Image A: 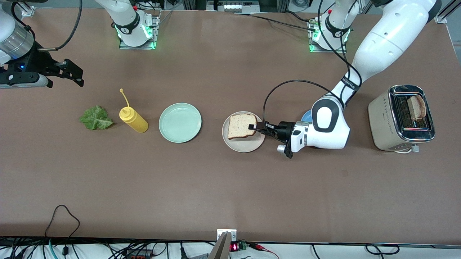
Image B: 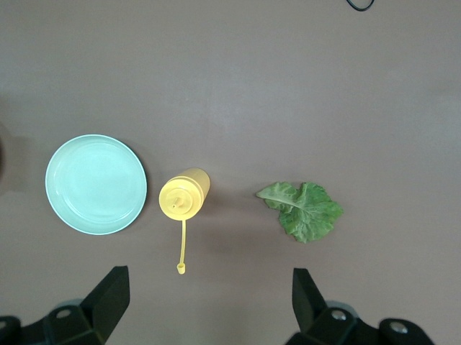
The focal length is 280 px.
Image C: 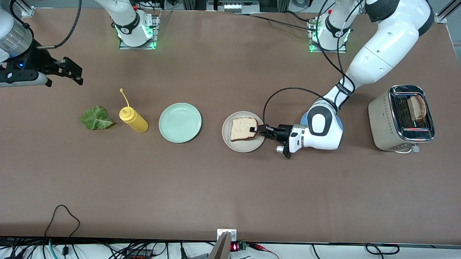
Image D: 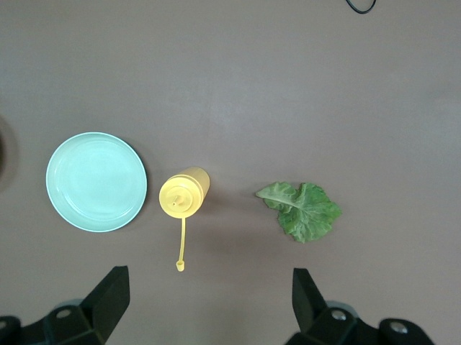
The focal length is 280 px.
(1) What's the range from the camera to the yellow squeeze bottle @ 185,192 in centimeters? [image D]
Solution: It's about 40.1 cm away.
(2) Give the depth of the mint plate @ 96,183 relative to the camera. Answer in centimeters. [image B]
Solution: The camera is 55.7 cm from the mint plate @ 96,183.
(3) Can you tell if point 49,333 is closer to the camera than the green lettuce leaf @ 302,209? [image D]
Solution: yes
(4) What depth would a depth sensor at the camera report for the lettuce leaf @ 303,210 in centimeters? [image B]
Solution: It's about 55.0 cm away.
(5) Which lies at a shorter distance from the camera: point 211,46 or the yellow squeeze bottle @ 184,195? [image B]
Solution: The nearer one is the yellow squeeze bottle @ 184,195.
